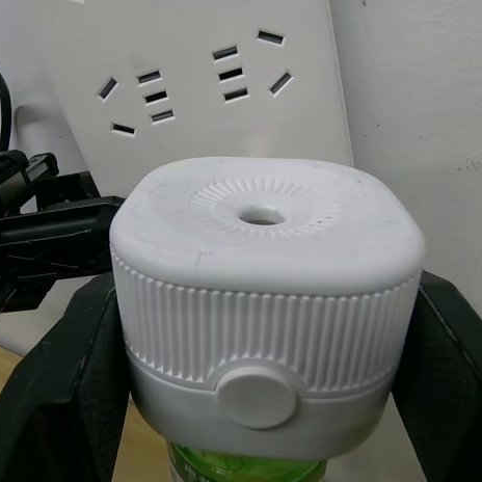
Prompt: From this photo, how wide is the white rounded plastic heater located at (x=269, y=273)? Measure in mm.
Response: 50

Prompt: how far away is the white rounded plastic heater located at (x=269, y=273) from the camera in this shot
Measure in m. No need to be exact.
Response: 0.06

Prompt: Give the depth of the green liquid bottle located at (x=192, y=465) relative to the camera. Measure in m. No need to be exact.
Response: 0.08

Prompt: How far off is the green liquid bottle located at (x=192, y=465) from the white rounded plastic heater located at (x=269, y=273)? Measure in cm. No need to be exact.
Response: 5

